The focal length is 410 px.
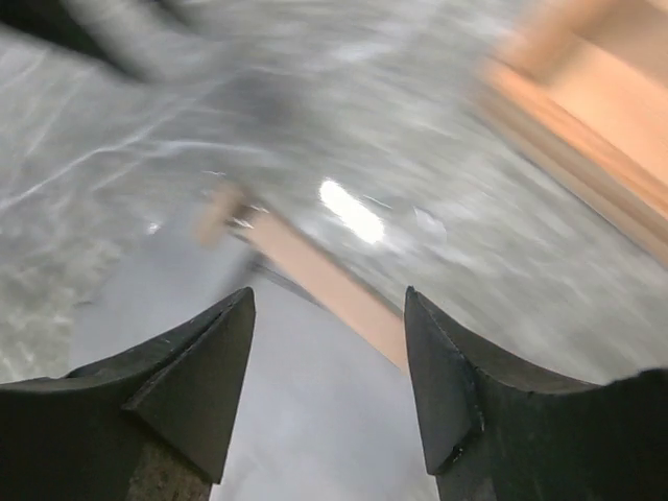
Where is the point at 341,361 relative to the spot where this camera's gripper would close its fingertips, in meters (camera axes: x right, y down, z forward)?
(0.005, 0.066, 0.155)

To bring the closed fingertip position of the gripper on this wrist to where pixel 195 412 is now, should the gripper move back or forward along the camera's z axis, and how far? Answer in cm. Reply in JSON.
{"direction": "back", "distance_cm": 5.8}

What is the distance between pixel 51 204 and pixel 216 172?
149 millimetres

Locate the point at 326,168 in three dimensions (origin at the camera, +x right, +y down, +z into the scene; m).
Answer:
(-0.012, -0.063, 0.323)

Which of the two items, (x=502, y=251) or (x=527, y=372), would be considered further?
(x=502, y=251)

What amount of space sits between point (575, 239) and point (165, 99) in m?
0.344

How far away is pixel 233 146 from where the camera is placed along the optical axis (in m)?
0.334

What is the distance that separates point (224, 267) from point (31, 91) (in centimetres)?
24.4

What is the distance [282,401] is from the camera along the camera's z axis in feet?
1.001

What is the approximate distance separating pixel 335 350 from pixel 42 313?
0.247 m

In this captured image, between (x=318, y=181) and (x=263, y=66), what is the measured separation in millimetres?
110

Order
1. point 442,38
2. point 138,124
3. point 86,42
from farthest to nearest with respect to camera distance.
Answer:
point 138,124, point 442,38, point 86,42

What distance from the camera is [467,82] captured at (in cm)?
31.7

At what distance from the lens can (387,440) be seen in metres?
0.295

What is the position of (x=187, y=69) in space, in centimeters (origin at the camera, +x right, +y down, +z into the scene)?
(-13.1, -15.2, 34.6)

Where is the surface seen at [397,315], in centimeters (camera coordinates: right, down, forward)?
(4.1, 5.0, 30.4)

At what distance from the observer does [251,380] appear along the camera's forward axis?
0.309 meters

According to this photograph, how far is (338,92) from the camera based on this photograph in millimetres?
328

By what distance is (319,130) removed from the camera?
0.327m

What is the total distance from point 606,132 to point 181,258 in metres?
0.336

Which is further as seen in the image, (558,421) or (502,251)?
(502,251)

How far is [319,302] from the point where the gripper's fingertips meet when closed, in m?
0.163

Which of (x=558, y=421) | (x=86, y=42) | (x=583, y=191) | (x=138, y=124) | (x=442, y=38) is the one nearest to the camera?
(x=558, y=421)

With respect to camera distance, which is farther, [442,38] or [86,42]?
[442,38]

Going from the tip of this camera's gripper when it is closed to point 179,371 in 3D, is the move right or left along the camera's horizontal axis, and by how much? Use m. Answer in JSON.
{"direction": "left", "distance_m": 0.028}

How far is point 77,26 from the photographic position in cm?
19.0

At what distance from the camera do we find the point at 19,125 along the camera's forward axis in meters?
0.359
